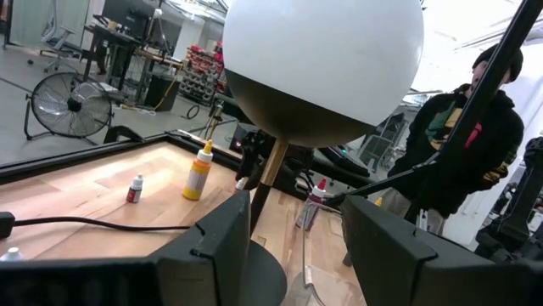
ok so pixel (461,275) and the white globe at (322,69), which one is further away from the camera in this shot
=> The white globe at (322,69) lies farther out.
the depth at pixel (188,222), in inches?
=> About 19.5 inches.
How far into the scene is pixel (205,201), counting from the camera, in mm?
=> Somewhere near 588 millimeters.
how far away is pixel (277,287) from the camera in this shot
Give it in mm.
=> 396 millimeters.
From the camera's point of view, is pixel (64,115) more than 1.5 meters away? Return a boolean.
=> True
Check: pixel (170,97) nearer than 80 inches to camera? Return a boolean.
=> False
